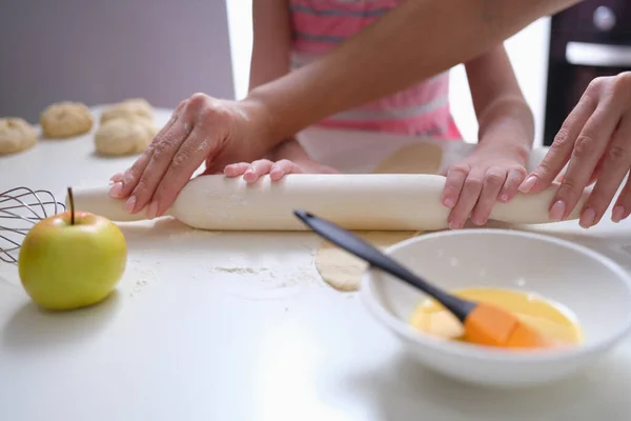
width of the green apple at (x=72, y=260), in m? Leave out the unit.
0.076

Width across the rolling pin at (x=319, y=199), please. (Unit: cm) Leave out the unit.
4.6

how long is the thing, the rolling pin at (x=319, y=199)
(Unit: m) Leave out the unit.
0.408

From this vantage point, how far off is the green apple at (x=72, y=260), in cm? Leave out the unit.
61.9

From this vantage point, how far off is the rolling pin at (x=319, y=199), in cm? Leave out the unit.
72.3

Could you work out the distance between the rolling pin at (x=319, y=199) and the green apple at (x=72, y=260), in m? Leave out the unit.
0.202

